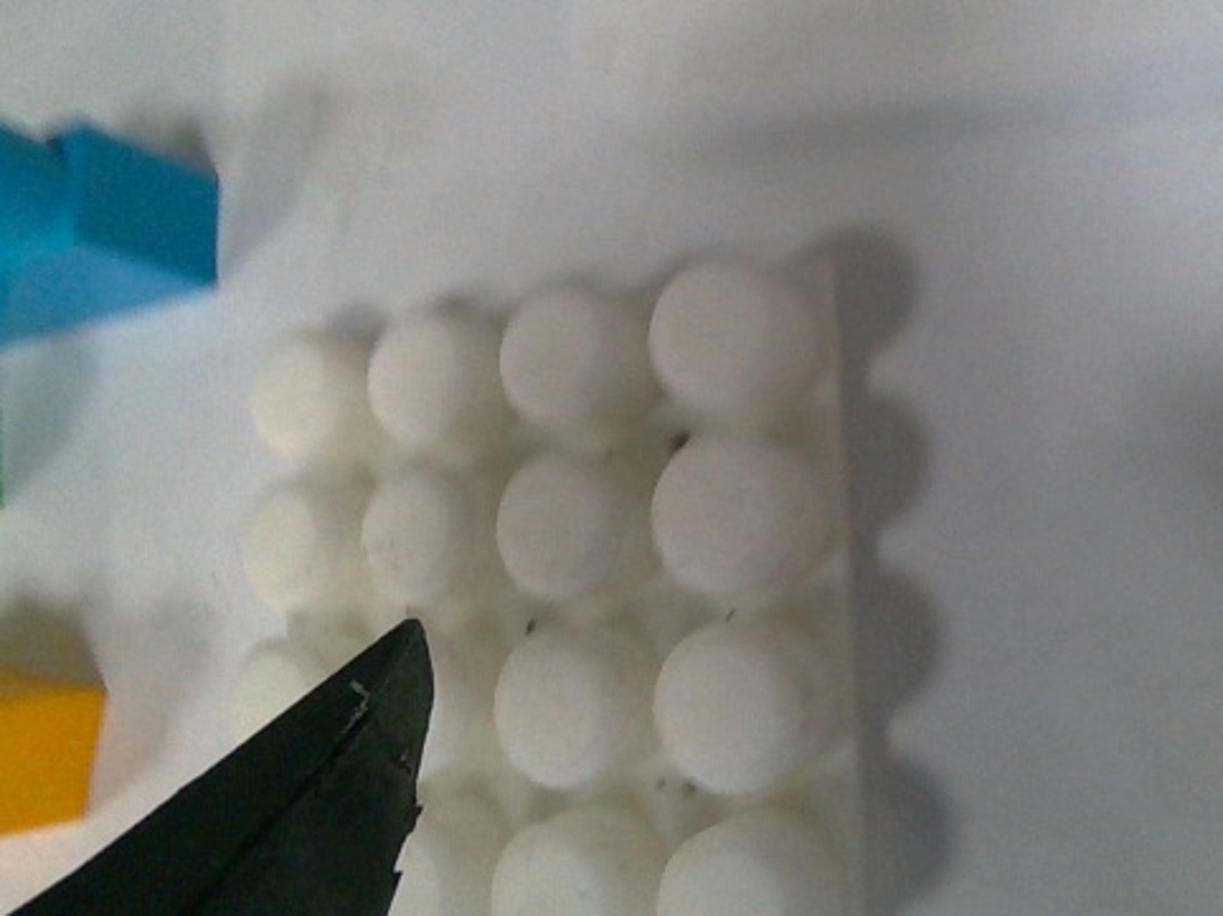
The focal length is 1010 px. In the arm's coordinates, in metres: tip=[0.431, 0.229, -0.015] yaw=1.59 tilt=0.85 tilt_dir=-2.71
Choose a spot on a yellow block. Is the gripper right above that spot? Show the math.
Yellow block: at (13, 737)
Spot straight below the gripper: (956, 654)
Error right in the image: about -0.194 m
Error up in the image: about -0.021 m
Image right, in the arm's axes = (cos(yaw), sin(yaw)) = (cos(1.59), sin(1.59)) = (-0.019, 1.000)
Image up, in the arm's axes = (-sin(yaw), cos(yaw)) = (-1.000, -0.019)
Move = error right * image right + error up * image up = -0.194 * (-0.019, 1.000) + (-0.021) * (-1.000, -0.019) = (0.025, -0.194) m
Goal = tip + move = (0.431, 0.229) + (0.025, -0.194) = (0.456, 0.035) m
Distance to move = sqrt(0.025^2 + (-0.194)^2) = 0.196 m
Lined up (within 0.02 m)? 0.196 >= 0.02, so no
